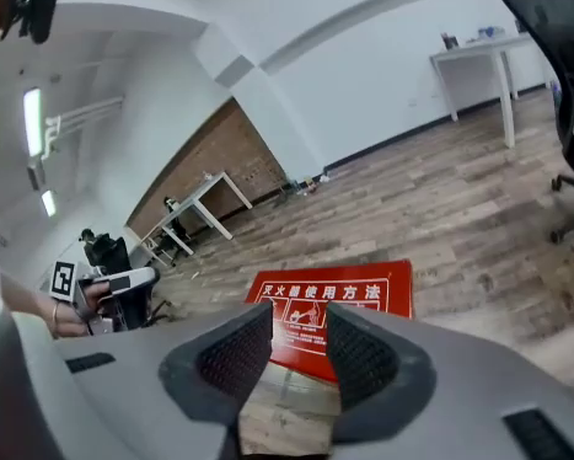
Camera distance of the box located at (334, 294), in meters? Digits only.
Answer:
0.31
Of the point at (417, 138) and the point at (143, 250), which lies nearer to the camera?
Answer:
point at (417, 138)
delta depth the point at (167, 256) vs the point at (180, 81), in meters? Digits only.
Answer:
1.61
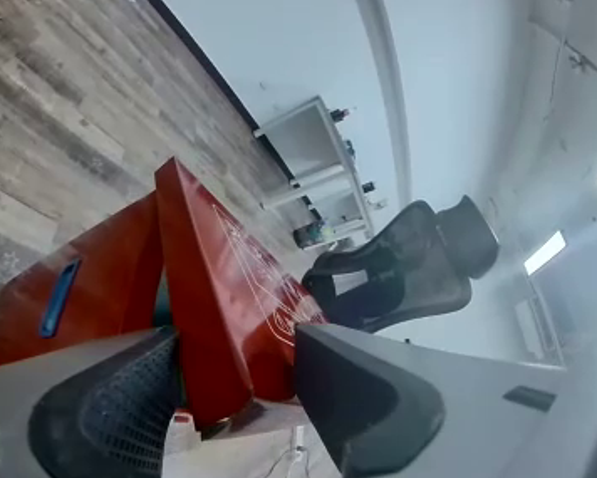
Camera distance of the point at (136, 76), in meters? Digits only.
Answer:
0.87
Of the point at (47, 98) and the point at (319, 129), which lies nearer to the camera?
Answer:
point at (47, 98)
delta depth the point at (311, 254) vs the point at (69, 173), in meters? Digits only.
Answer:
2.51
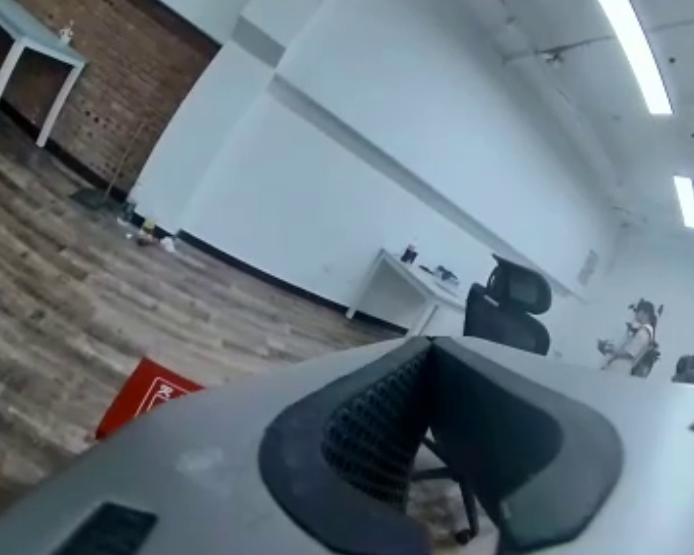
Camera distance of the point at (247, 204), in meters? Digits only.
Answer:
2.32
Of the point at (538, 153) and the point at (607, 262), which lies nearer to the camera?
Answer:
point at (538, 153)
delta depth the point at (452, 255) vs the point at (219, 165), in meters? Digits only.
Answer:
0.87
